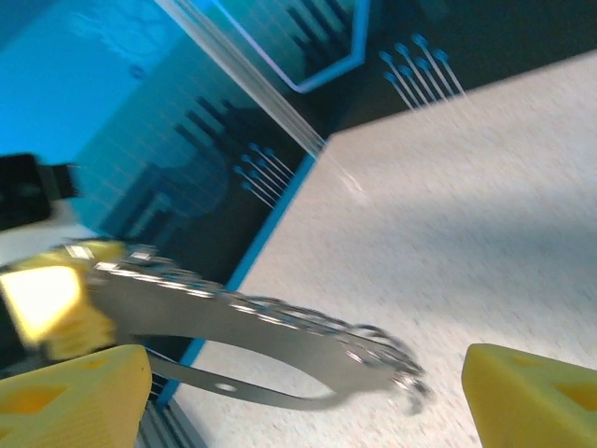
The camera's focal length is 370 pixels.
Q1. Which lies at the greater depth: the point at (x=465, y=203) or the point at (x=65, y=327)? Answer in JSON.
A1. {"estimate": "point at (x=465, y=203)"}

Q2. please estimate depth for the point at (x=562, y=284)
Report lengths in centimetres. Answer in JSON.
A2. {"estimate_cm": 34.1}

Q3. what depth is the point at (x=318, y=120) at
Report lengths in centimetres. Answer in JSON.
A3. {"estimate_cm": 92.4}

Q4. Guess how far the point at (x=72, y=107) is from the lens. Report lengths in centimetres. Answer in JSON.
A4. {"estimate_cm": 69.7}

